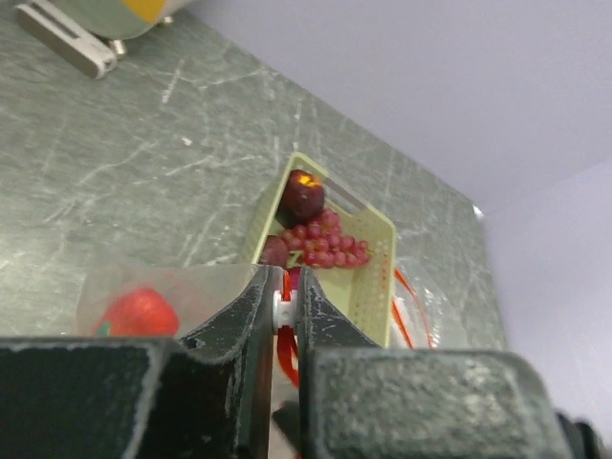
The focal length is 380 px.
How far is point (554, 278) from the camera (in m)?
0.848
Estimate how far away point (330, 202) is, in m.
0.559
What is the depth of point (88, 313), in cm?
35.9
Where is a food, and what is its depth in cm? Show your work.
Position in the image: (302, 201)
Edges: (294, 226), (311, 175)
Size in the image = √((311 - 294)² + (226 - 175)²) = 54 px
Actual size ≈ 7.4 cm
Depth = focal length × actual size / size in the image = 380 × 7.4 / 54 = 52.1 cm
